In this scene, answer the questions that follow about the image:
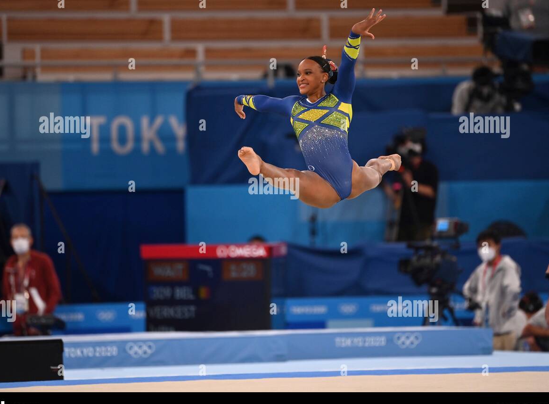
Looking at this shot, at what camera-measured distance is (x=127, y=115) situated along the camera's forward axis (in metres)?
11.3

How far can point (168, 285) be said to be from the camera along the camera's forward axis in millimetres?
8524

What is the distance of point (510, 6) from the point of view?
10732 millimetres

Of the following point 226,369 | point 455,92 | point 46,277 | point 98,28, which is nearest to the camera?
point 226,369

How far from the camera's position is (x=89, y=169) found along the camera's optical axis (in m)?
11.3

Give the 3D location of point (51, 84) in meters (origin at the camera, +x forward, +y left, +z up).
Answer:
(11.02, 2.82, 1.48)

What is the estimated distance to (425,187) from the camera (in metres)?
9.43

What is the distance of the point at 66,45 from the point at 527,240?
7085mm

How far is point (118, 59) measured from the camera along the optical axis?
1271 centimetres

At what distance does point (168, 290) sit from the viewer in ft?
28.0

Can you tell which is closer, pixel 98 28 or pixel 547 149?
pixel 547 149

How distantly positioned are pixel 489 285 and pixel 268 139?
10.5ft

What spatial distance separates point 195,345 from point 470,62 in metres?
7.31

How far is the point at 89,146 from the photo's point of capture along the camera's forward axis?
11.3 m

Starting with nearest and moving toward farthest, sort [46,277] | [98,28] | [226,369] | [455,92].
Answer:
1. [226,369]
2. [46,277]
3. [455,92]
4. [98,28]

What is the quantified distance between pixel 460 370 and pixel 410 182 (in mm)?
3122

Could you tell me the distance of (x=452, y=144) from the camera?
10.3m

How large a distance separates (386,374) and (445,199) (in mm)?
4423

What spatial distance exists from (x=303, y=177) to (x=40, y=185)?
585 centimetres

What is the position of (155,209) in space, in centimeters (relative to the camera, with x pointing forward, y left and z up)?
(1161, 158, -10)

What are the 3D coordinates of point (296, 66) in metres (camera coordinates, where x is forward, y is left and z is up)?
(11.37, -0.29, 1.76)

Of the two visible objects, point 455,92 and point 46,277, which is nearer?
point 46,277

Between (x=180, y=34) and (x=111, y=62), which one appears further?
(x=180, y=34)
